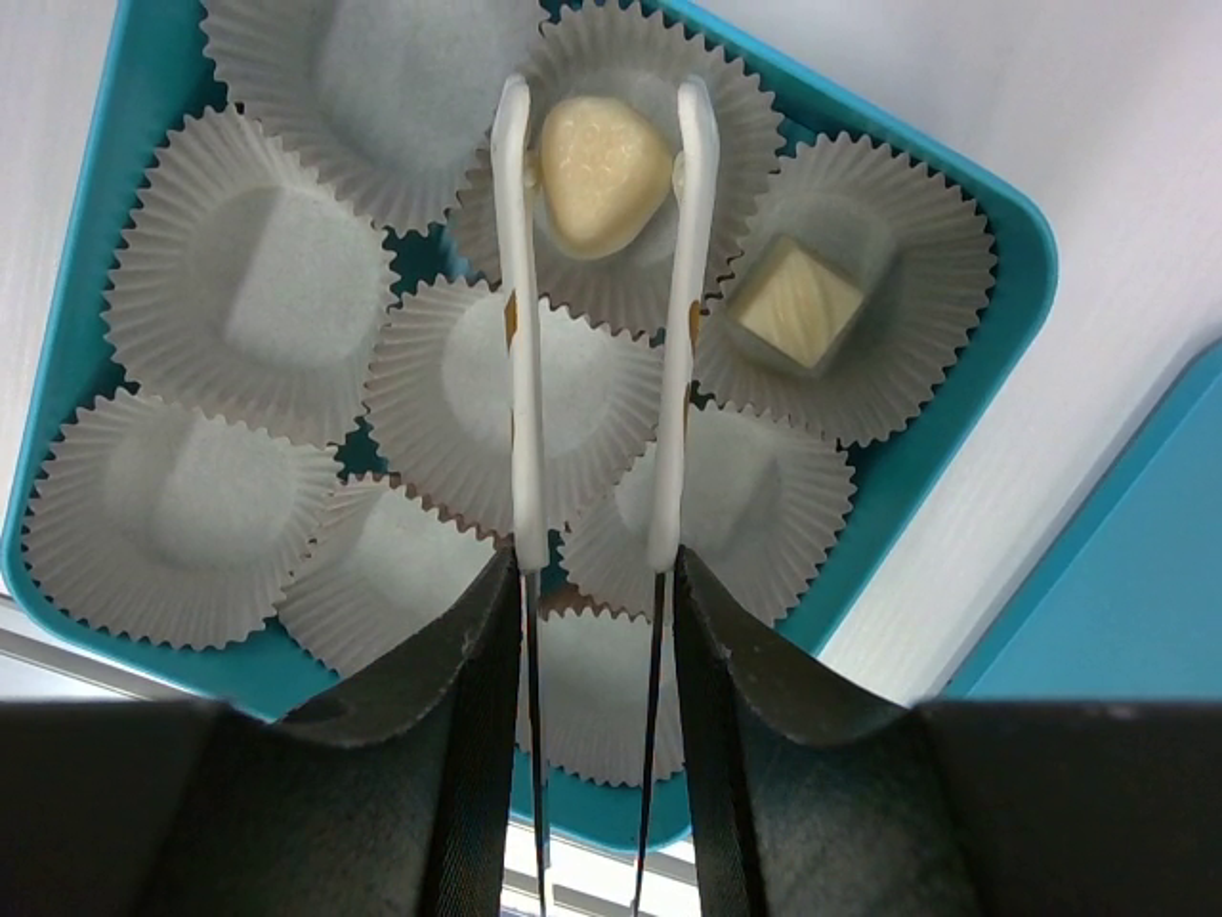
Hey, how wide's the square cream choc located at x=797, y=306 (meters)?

~0.027 meters

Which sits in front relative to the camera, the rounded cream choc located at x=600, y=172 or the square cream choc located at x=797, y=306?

The rounded cream choc

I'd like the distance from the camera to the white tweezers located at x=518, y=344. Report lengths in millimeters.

~136 millimeters

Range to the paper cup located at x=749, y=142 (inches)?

~6.5 inches

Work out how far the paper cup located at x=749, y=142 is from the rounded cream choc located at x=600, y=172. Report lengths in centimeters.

~3.8 centimeters

